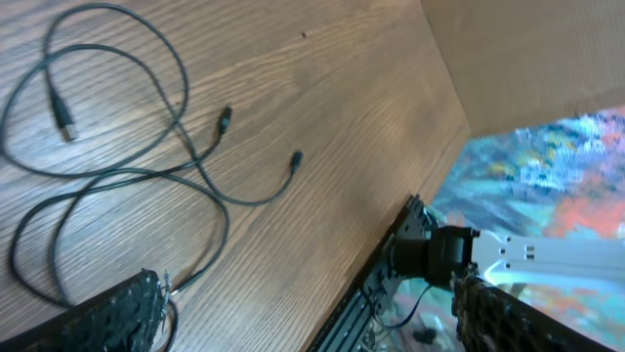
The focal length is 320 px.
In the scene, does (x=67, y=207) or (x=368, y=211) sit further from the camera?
(x=368, y=211)

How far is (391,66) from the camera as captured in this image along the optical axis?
67.4cm

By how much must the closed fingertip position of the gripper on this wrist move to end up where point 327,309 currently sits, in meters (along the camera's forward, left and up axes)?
(0.370, -0.022, -0.161)

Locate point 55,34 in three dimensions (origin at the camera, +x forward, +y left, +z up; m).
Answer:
(0.293, 0.241, 0.132)

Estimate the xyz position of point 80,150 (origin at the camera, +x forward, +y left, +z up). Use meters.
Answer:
(0.294, 0.218, 0.025)

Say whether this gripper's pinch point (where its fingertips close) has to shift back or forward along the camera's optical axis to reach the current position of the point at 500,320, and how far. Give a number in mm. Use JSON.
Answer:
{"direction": "back", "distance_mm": 20}

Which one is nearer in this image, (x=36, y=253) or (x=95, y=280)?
(x=36, y=253)

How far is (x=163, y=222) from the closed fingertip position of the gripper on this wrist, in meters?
0.29

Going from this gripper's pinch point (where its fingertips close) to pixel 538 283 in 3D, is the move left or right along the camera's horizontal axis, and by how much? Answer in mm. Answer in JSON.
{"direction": "right", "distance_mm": 264}

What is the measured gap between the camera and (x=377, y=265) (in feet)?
1.68

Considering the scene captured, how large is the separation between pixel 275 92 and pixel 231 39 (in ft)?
0.29

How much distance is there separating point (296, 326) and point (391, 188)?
0.31 meters

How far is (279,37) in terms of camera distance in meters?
0.48

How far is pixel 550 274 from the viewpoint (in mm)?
354

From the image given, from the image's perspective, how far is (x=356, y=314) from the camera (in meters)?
0.48

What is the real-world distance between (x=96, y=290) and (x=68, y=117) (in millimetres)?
159

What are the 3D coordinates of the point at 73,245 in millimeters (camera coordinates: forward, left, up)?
(281, 214, -62)

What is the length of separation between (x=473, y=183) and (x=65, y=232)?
41.37 inches

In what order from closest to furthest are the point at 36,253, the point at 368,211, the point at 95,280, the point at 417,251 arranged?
1. the point at 36,253
2. the point at 95,280
3. the point at 417,251
4. the point at 368,211

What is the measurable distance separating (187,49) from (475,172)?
92.3cm

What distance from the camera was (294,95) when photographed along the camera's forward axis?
48.1 centimetres

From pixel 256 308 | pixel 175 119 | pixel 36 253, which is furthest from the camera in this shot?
pixel 256 308

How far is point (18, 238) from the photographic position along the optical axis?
10.14 inches

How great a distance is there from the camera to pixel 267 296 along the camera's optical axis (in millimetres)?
402

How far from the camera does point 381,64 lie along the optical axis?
649mm

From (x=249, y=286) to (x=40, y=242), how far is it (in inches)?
8.31
